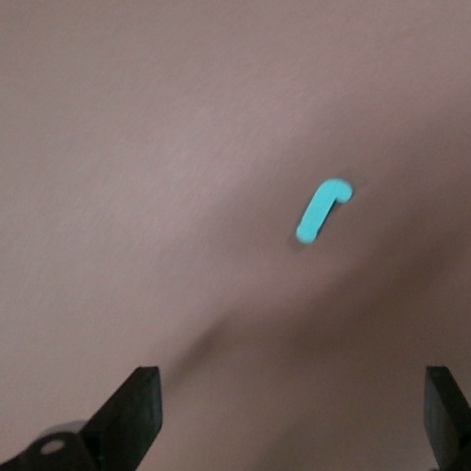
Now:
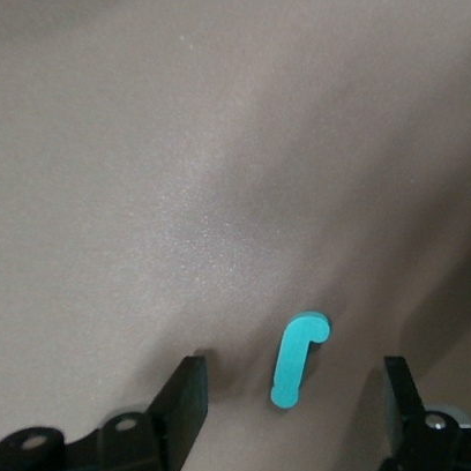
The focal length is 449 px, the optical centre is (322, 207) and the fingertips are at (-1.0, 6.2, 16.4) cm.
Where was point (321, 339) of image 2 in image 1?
[344, 199]
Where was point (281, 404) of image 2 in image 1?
[303, 237]
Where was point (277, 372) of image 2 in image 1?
[305, 216]
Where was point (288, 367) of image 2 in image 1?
[314, 214]
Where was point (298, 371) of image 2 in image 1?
[321, 218]
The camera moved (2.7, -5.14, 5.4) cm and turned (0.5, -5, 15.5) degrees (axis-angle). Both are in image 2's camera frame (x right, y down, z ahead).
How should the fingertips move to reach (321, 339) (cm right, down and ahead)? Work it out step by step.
In image 1: (344, 199)
Lens distortion: small
Without the rotation = (344, 199) rotated by (-0.5, 5, -15.5) degrees = (381, 192)
Disparity in y = 192 - 339 = -147 px
Pixels from centre = 192 - 207 = -15 px
Depth = (focal length * move down - pixels from centre * move ahead) / disparity = (449 * (-5.14) - (-15) * 5.4) / (-147) = (-2307.86 - (-81)) / (-147) = -2226.86 / (-147) = 15.1 cm
Right of the camera = (x - centre x) * depth / focal length = (321 - 322) * 15.1 / 449 = 0.0 cm
Down from the camera = (y - centre y) * depth / focal length = (339 - 207) * 15.1 / 449 = 4.4 cm
From the fingertips = (right, down, depth) - fingertips = (0.0, 4.4, 15.1) - (-1.0, 6.2, 16.4) = (1.0, -1.8, -1.3) cm
Would closing now pinch that exact spot? maybe
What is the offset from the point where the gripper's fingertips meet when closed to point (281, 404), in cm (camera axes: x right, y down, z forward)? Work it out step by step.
In image 1: (303, 237)
Lens distortion: small
Without the rotation = (303, 237) rotated by (-0.5, 5, -15.5) degrees = (351, 240)
Disparity in y = 240 - 404 = -164 px
Pixels from centre = 240 - 207 = 33 px
Depth = (focal length * move down - pixels from centre * move ahead) / disparity = (449 * (-5.14) - 33 * 5.4) / (-164) = (-2307.86 - 178.2) / (-164) = -2486.06 / (-164) = 15.2 cm
Right of the camera = (x - centre x) * depth / focal length = (281 - 322) * 15.2 / 449 = -1.4 cm
Down from the camera = (y - centre y) * depth / focal length = (404 - 207) * 15.2 / 449 = 6.7 cm
From the fingertips = (right, down, depth) - fingertips = (-1.4, 6.7, 15.2) - (-1.0, 6.2, 16.4) = (-0.4, 0.5, -1.2) cm
Would closing now pinch that exact spot? yes
